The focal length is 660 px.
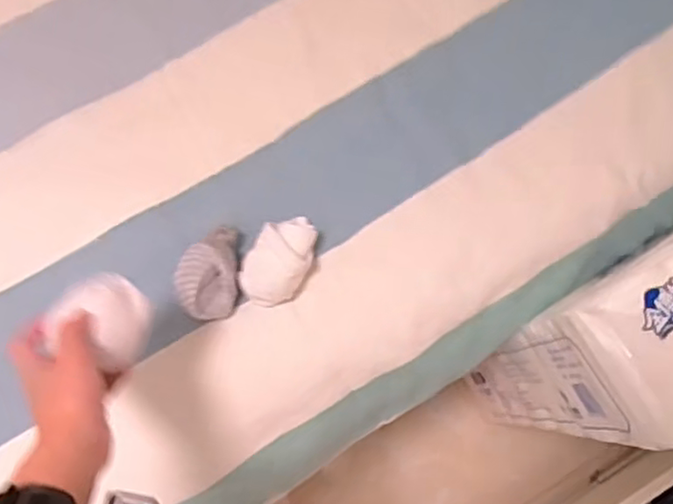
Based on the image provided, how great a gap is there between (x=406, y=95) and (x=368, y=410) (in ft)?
1.141

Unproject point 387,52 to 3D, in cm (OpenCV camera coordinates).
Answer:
(5.8, -22.4, 74.0)

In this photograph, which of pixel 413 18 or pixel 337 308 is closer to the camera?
pixel 337 308

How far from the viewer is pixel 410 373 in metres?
0.684

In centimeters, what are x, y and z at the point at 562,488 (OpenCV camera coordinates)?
(34.7, 36.4, 100.3)

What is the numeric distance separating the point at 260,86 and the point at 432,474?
0.731m

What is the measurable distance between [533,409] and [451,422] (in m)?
0.335

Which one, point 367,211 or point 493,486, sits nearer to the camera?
point 367,211

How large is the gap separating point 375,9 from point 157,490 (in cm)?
56.0

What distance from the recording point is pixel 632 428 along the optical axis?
1.728ft

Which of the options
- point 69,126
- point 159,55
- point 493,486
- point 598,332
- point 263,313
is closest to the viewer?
point 598,332

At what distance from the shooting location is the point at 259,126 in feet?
2.497

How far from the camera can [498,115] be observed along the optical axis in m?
0.731

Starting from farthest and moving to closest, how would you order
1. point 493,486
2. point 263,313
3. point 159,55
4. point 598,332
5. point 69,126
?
1. point 493,486
2. point 159,55
3. point 69,126
4. point 263,313
5. point 598,332

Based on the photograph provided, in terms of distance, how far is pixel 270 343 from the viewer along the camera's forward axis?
662mm

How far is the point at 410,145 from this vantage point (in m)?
0.718

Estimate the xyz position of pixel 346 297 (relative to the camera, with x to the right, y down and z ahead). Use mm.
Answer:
(10, 46, 672)

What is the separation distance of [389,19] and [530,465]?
2.408ft

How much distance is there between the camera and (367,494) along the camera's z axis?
1145 mm

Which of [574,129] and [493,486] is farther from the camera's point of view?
[493,486]

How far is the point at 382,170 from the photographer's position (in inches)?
28.14

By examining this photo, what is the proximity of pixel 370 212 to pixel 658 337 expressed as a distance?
1.069 feet

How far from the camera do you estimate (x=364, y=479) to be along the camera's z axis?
45.18 inches
